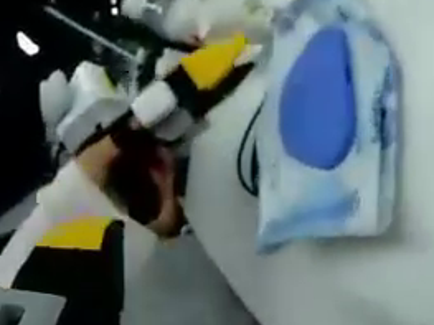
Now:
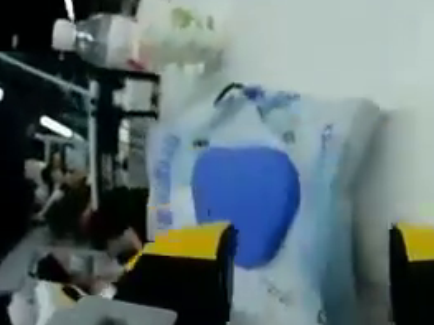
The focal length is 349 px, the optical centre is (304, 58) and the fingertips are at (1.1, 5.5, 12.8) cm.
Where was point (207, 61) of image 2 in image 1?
[264, 45]
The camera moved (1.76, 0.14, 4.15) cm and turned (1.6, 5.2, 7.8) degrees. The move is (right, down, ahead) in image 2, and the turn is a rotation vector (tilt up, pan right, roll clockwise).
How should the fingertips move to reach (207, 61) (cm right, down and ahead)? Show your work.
Match in image 1: (264, 45)
Lens distortion: too large to triangulate
Depth: about 32.8 cm
Right of the camera: about -9.4 cm
Down from the camera: about 0.3 cm
Offset = (right, down, depth) - fingertips = (-9.4, 0.3, 32.8) - (1.1, 5.5, 12.8) = (-10.5, -5.2, 20.0) cm
Between the fingers? no
